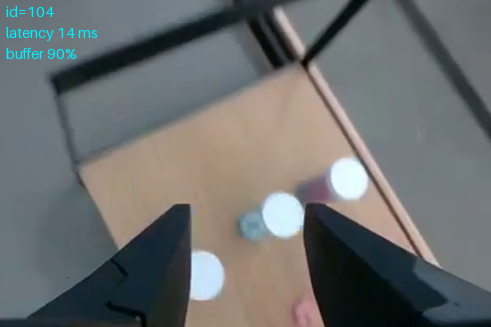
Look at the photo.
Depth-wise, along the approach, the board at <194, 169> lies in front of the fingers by 197 millimetres.
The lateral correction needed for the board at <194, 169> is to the left.
